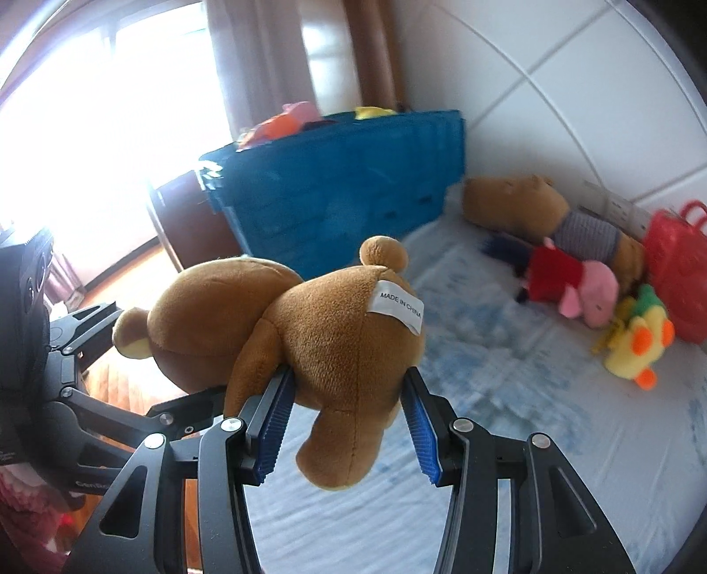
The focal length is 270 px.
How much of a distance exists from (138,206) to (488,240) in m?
4.088

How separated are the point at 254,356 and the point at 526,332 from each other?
0.443 m

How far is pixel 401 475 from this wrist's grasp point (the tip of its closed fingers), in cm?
23.3

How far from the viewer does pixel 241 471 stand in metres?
0.061

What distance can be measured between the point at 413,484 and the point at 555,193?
628mm

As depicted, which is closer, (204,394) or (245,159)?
(204,394)

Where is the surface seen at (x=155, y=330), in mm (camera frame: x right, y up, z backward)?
(-108, -17, -125)

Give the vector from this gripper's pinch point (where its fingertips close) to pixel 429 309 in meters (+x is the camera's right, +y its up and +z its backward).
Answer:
(0.144, 0.021, -0.338)

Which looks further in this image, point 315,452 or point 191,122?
point 191,122

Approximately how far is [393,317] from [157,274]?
3.130 metres

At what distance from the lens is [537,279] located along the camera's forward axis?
0.405 metres

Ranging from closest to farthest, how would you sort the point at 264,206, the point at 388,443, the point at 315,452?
the point at 315,452, the point at 388,443, the point at 264,206

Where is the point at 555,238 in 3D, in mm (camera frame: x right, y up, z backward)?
(450, 135, -455)

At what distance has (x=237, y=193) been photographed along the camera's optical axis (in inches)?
13.61

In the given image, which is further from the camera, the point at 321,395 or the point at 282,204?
the point at 282,204

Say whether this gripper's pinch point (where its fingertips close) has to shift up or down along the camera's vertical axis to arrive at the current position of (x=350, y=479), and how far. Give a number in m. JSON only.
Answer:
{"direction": "down", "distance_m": 0.043}

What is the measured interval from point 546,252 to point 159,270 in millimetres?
3231

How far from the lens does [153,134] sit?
135.5 centimetres

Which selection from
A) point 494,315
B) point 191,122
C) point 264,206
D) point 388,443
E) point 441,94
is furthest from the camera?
point 191,122

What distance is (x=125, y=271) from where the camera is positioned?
2.807 m

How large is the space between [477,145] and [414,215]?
39.0 centimetres

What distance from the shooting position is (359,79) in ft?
2.352

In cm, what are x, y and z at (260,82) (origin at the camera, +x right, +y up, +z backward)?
(-51.2, 128.0, -115.3)

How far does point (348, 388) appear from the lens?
0.101 m

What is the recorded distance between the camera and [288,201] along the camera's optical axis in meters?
0.393

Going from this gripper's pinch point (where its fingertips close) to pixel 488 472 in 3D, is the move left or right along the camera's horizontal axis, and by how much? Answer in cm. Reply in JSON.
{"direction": "right", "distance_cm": 3.5}

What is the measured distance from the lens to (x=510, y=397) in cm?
31.5
